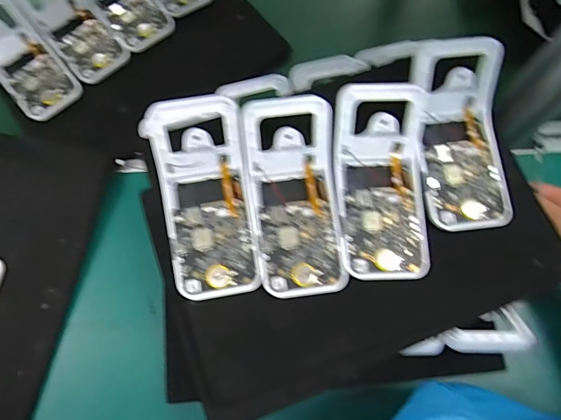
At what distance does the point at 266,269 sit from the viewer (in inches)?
13.94

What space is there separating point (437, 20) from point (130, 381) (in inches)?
28.18

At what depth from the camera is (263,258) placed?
1.169 ft

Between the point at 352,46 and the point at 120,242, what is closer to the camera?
the point at 120,242

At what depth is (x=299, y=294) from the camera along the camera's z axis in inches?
13.79

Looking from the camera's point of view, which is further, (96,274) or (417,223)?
(96,274)

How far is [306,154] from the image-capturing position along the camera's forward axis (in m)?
0.378

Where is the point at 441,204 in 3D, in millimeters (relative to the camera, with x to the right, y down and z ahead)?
(150, -5, 384)

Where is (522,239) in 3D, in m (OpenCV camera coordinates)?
(0.223, 0.027, 0.386)

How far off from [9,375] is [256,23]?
1.704 ft

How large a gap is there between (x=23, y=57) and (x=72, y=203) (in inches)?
9.38

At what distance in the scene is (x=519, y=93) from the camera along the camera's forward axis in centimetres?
40.2

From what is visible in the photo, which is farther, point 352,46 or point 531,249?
point 352,46

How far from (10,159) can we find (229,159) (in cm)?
29.9

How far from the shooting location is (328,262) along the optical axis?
0.359m

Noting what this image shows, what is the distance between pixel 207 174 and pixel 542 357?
39.3 cm

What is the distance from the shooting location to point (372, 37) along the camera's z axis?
25.29 inches

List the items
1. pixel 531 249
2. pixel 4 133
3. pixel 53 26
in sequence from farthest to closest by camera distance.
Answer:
1. pixel 53 26
2. pixel 4 133
3. pixel 531 249

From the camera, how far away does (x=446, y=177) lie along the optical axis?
0.391 m

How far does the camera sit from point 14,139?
19.07 inches

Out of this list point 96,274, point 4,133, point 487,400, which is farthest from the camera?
point 4,133

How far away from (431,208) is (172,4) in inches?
17.14

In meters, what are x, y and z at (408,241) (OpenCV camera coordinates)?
(0.114, 0.029, 0.369)
